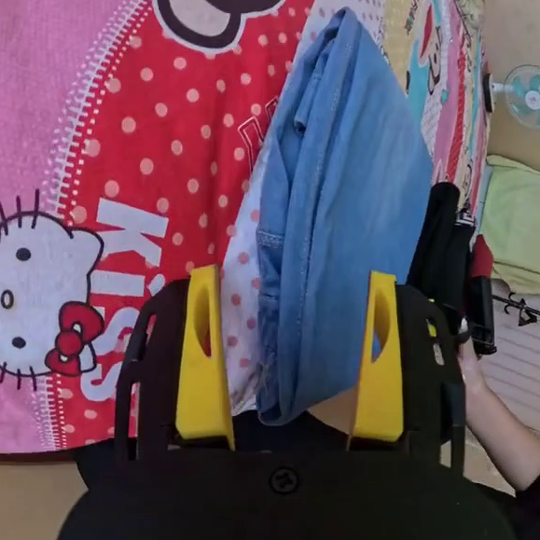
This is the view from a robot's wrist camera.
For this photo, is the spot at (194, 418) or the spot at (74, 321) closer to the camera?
the spot at (194, 418)
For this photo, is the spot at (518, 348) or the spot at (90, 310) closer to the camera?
the spot at (90, 310)
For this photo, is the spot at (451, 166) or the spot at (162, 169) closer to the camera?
the spot at (162, 169)
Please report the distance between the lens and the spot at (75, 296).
109 millimetres
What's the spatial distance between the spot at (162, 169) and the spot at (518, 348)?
2879 millimetres
